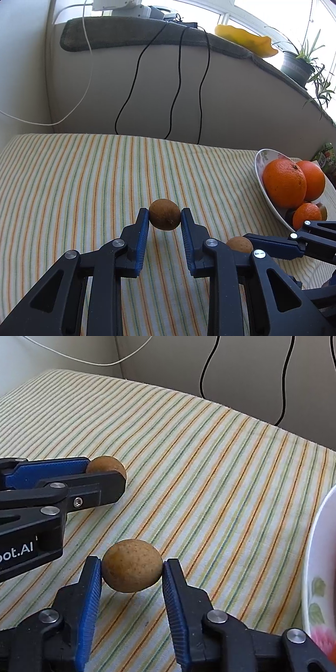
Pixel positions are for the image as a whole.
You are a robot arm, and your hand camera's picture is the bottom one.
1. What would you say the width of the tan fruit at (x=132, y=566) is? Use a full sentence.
To fit around the tan fruit at (x=132, y=566), the fingers should spread 27 mm.
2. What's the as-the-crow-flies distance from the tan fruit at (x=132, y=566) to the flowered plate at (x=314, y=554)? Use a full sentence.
The Euclidean distance from the tan fruit at (x=132, y=566) to the flowered plate at (x=314, y=554) measures 85 mm.
